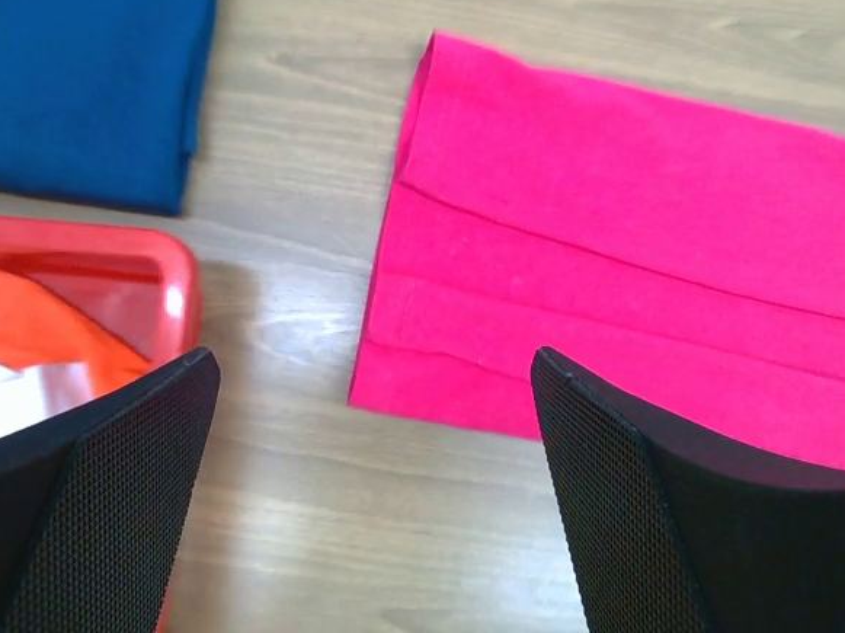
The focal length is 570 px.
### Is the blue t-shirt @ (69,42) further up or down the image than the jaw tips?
The blue t-shirt @ (69,42) is further up in the image.

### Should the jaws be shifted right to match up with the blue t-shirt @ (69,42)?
no

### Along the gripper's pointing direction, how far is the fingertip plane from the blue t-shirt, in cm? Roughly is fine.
Looks like 23 centimeters.

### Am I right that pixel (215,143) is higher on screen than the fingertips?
Yes.

